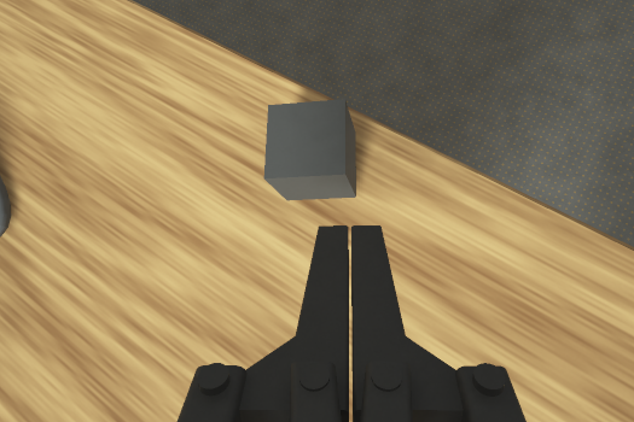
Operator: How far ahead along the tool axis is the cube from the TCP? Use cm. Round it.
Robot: It's 4 centimetres.
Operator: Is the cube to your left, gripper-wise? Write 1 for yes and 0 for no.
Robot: 1
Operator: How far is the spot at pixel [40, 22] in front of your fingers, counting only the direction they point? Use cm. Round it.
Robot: Roughly 14 centimetres.
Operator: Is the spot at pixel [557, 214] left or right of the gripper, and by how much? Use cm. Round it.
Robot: 7 centimetres to the right, more or less.
